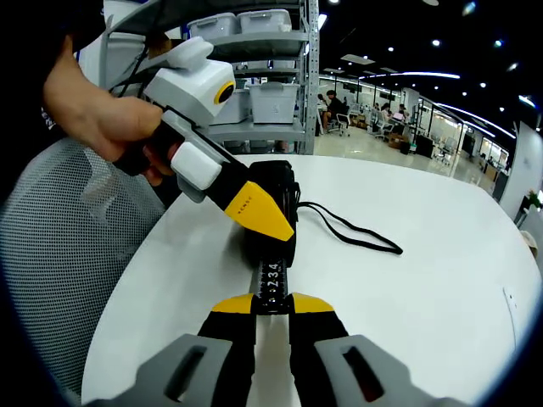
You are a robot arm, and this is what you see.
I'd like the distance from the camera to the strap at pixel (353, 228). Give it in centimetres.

approx. 21.4 cm

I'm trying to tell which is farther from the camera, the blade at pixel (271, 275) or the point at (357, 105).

the point at (357, 105)

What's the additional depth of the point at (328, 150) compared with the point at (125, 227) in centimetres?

approx. 294.7 cm

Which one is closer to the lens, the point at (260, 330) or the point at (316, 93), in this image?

the point at (260, 330)

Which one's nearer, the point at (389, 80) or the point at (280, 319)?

the point at (280, 319)

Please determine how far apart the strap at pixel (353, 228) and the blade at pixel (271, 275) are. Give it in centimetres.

approx. 13.5 cm

